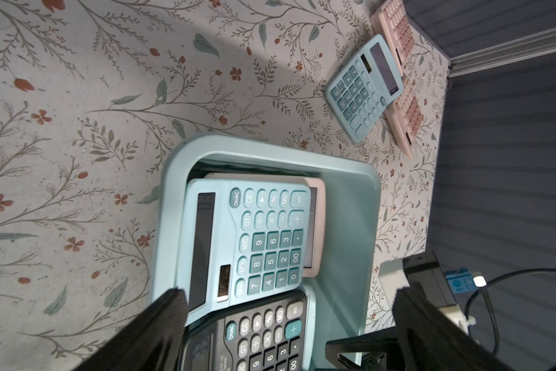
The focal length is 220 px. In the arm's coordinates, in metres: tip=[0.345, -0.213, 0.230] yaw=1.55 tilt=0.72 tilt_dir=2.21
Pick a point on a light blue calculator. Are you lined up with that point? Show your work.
Light blue calculator: pixel (367, 85)
Spot straight below the gripper: (209, 229)
Gap right in the image ≈ 0.301 m
Gap up in the image ≈ 0.185 m
Image right, in the arm's axes = (cos(yaw), sin(yaw)) = (cos(1.55), sin(1.55)) = (0.021, 1.000)
Image up, in the arm's axes = (-sin(yaw), cos(yaw)) = (-1.000, 0.021)
Move = gap right * image right + gap up * image up = 0.301 * (0.021, 1.000) + 0.185 * (-1.000, 0.021) = (-0.179, 0.305) m
Goal = tip + move = (0.345, -0.213) + (-0.179, 0.305) = (0.166, 0.092) m
Length of the move = sqrt((-0.179)^2 + 0.305^2) = 0.354 m
Lined up (within 0.02 m)? 0.354 >= 0.02, so no
